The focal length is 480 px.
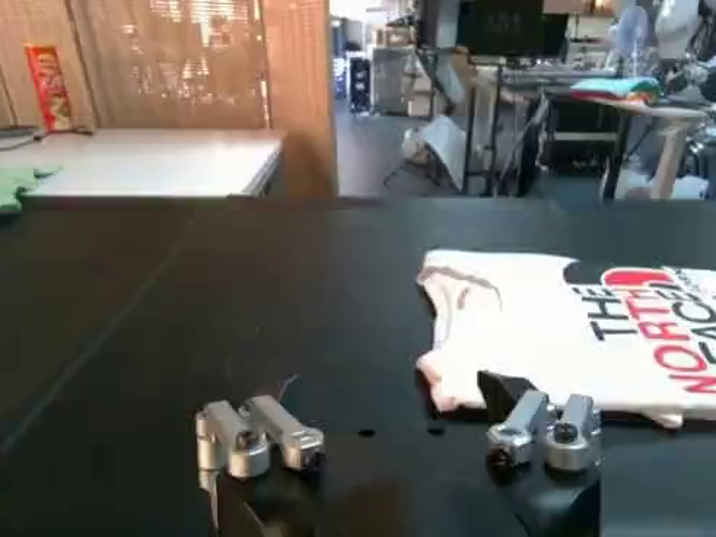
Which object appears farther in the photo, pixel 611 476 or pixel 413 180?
pixel 413 180

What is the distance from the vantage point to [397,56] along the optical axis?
20.421 ft

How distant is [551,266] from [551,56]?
408.8 centimetres

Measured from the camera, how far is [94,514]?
0.27m

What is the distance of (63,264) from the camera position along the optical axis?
1.839 feet

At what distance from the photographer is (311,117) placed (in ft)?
3.90

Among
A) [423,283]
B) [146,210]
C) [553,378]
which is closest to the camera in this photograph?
[553,378]

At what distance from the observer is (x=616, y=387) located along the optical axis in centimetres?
33.6

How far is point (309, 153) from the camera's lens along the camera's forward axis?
4.042 feet

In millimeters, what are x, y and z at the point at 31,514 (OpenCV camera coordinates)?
(-184, 139, 274)

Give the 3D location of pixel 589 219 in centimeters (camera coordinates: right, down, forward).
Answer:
(32.8, -6.9, 67.2)

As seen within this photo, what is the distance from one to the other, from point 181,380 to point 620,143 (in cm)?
263.6

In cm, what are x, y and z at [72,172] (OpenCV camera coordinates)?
(-53.4, -17.9, 90.8)

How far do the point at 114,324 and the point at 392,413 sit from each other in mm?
275

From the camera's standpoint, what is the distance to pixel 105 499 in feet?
0.92

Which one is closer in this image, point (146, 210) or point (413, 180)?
point (146, 210)

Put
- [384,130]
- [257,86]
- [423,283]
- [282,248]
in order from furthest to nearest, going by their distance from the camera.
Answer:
[384,130], [257,86], [282,248], [423,283]

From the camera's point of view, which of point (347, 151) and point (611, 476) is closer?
point (611, 476)

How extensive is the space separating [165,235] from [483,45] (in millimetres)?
2108

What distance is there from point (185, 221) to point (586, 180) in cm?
370.8

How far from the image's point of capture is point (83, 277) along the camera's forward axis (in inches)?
20.88

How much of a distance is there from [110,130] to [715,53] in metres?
3.10

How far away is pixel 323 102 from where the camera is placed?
1134mm
